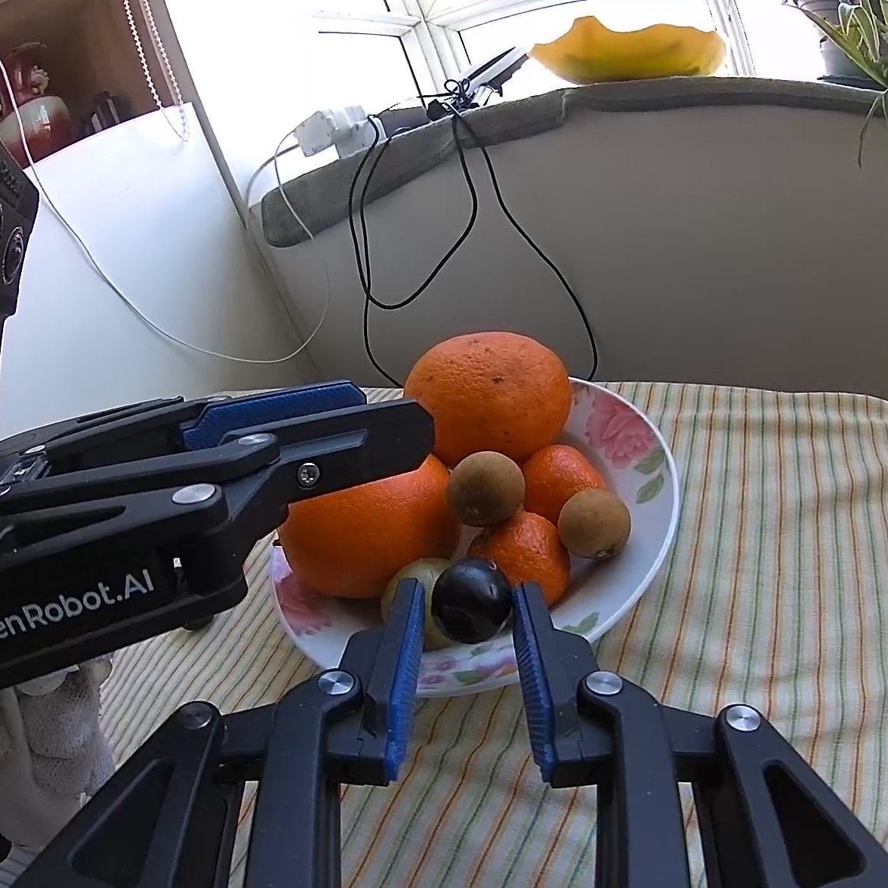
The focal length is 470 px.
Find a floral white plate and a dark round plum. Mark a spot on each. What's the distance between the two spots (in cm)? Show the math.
Floral white plate: pixel (605, 427), depth ≈ 20.7 cm
Dark round plum: pixel (470, 598), depth ≈ 11.4 cm
Offset across the image ≈ 8.3 cm
Depth offset = 20.7 - 11.4 = 9.3 cm
Distance = √(offset across the image² + depth offset²) = √(8.3² + 9.3²) = 12.5 cm
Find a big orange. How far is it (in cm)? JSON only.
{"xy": [345, 540], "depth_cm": 15.9}
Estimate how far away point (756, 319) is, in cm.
35.3
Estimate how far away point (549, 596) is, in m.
0.15
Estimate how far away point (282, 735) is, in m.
0.06
